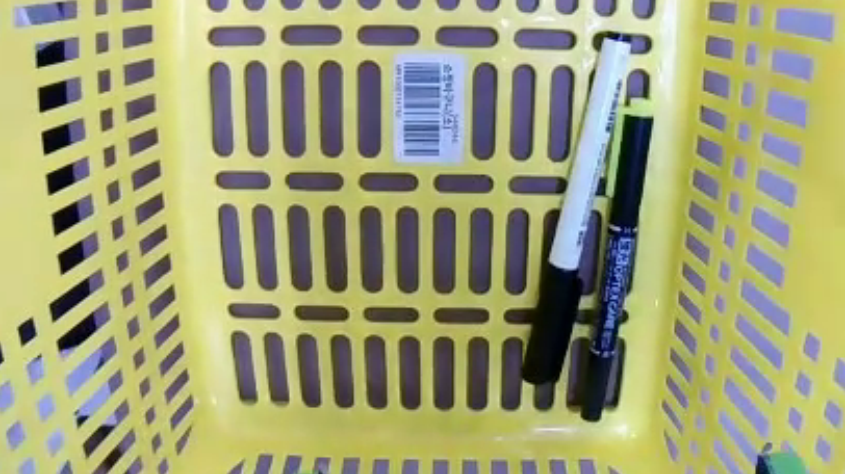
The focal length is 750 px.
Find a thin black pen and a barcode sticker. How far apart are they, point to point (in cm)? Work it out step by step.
Thin black pen: pixel (619, 265), depth ~ 28.9 cm
Barcode sticker: pixel (429, 109), depth ~ 26.6 cm
Offset in the image plane ~ 9.1 cm
Depth offset = 28.9 - 26.6 = 2.3 cm
Straight-line distance = sqrt(offset in the image plane**2 + depth offset**2) = sqrt(9.1**2 + 2.3**2) = 9.4 cm
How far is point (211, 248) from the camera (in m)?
0.279
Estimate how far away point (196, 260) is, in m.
0.280
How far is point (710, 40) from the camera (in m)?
0.251
